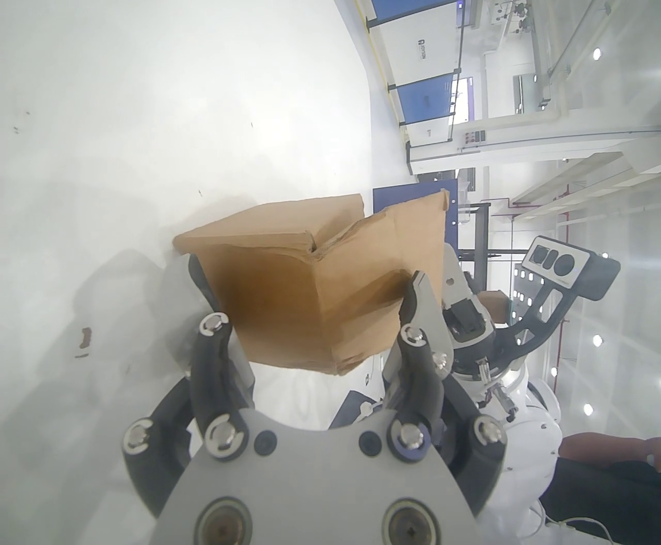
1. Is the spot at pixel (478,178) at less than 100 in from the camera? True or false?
False
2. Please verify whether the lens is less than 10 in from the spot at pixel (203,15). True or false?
True
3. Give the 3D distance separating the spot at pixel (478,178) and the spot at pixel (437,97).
119.8 in
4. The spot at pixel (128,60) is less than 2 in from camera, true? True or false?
False
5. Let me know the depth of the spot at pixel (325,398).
12.3 in
